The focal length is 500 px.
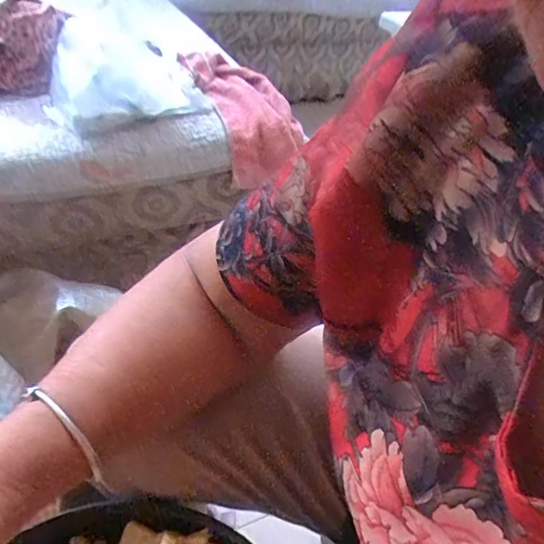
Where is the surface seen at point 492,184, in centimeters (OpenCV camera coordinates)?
(8.7, -3.4, 19.6)

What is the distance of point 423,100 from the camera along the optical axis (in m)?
0.20

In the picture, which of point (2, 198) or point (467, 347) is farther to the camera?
point (2, 198)

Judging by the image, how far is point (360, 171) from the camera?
0.22 m

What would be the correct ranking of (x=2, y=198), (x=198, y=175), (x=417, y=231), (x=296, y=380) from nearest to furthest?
(x=417, y=231) → (x=296, y=380) → (x=2, y=198) → (x=198, y=175)

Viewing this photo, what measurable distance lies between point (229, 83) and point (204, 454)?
710 millimetres

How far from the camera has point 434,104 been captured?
0.20m

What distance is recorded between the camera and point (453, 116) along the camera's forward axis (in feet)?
0.65

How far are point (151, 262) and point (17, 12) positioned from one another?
0.46 meters

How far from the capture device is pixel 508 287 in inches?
7.48

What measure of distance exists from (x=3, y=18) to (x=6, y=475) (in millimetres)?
806

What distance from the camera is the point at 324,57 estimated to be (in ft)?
5.98

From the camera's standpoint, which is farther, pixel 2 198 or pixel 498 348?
pixel 2 198

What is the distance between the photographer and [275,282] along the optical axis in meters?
0.30

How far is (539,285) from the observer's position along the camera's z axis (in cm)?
17.8

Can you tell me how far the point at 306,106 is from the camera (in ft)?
6.21

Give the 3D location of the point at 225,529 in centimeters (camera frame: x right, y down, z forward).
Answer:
(-3.8, 20.9, 40.6)

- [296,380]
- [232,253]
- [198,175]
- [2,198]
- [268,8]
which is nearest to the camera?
[232,253]

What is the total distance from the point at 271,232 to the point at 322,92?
1.75 metres

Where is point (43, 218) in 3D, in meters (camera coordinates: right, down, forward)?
(-0.346, -0.081, 0.757)

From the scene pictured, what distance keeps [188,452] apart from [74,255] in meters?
0.58

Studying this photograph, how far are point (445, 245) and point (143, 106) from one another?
0.68m
